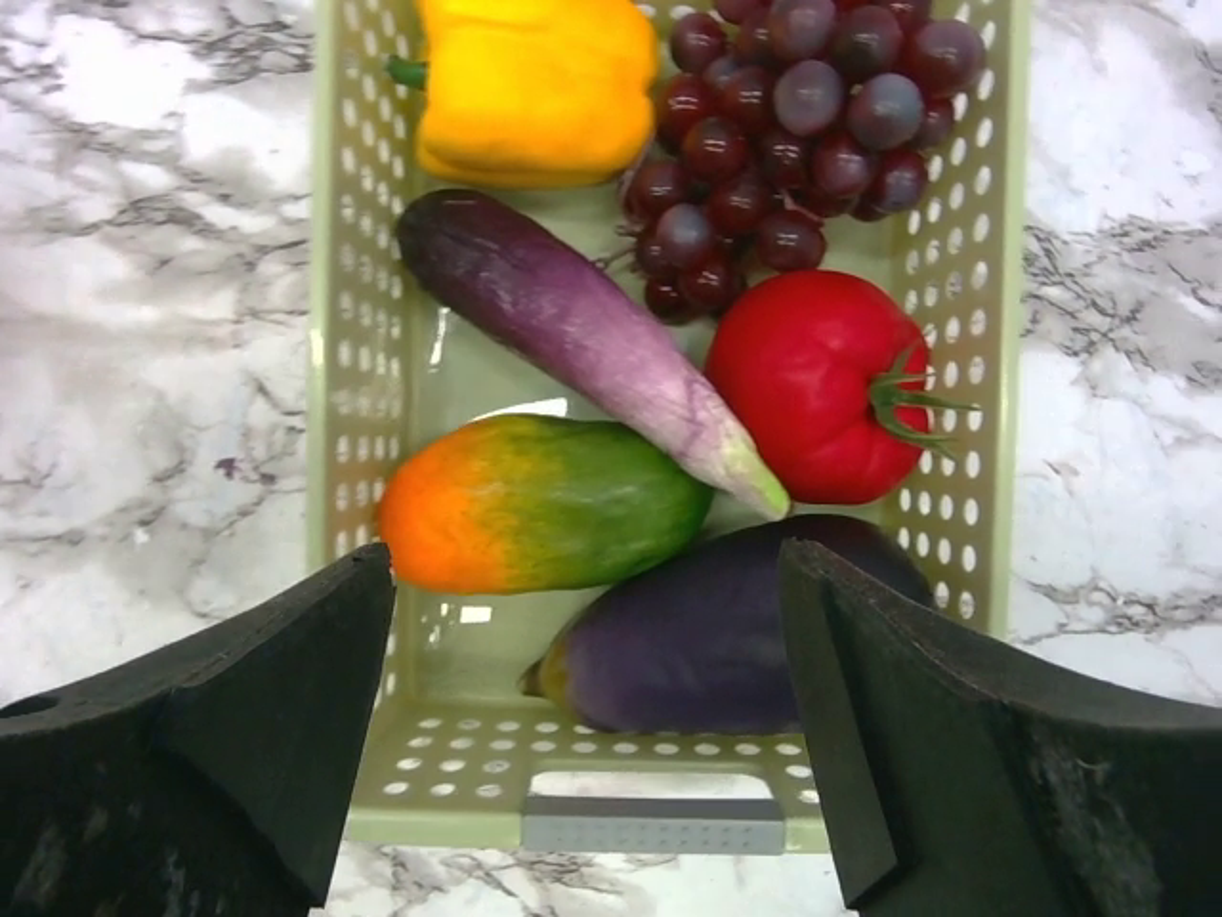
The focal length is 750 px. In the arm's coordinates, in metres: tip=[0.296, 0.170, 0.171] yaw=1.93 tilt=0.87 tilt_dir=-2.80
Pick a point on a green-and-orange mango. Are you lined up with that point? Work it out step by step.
Green-and-orange mango: pixel (520, 501)
Where the gripper would land, going straight down: (597, 524)
Gap right in the image ≈ -0.026 m
Gap up in the image ≈ 0.009 m
Image right, in the arm's axes = (cos(yaw), sin(yaw)) = (cos(1.93), sin(1.93)) = (-0.352, 0.936)
Image up, in the arm's axes = (-sin(yaw), cos(yaw)) = (-0.936, -0.352)
Move = gap right × image right + gap up × image up = -0.026 × (-0.352, 0.936) + 0.009 × (-0.936, -0.352) = (0.001, -0.028) m
Goal = tip + move = (0.296, 0.170) + (0.001, -0.028) = (0.297, 0.142) m
Length of the move = √(0.001² + (-0.028)²) = 0.028 m
Lined up (within 0.02 m)? 0.028 ≥ 0.02, so no
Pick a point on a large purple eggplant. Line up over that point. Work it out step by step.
Large purple eggplant: pixel (676, 650)
Where the gripper would land, going straight down: (597, 524)
Gap right in the image ≈ 0.026 m
Gap up in the image ≈ -0.043 m
Image right, in the arm's axes = (cos(yaw), sin(yaw)) = (cos(1.93), sin(1.93)) = (-0.352, 0.936)
Image up, in the arm's axes = (-sin(yaw), cos(yaw)) = (-0.936, -0.352)
Move = gap right × image right + gap up × image up = 0.026 × (-0.352, 0.936) + (-0.043) × (-0.936, -0.352) = (0.031, 0.039) m
Goal = tip + move = (0.296, 0.170) + (0.031, 0.039) = (0.327, 0.209) m
Length of the move = √(0.031² + 0.039²) = 0.050 m
Already lined up (within 0.02 m)? 0.050 ≥ 0.02, so no
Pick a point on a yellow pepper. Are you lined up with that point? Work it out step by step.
Yellow pepper: pixel (541, 85)
Where the gripper would land, going straight down: (597, 524)
Gap right in the image ≈ -0.015 m
Gap up in the image ≈ 0.139 m
Image right, in the arm's axes = (cos(yaw), sin(yaw)) = (cos(1.93), sin(1.93)) = (-0.352, 0.936)
Image up, in the arm's axes = (-sin(yaw), cos(yaw)) = (-0.936, -0.352)
Move = gap right × image right + gap up × image up = -0.015 × (-0.352, 0.936) + 0.139 × (-0.936, -0.352) = (-0.125, -0.063) m
Goal = tip + move = (0.296, 0.170) + (-0.125, -0.063) = (0.171, 0.107) m
Length of the move = √((-0.125)² + (-0.063)²) = 0.140 m
Lined up (within 0.02 m)? 0.140 ≥ 0.02, so no
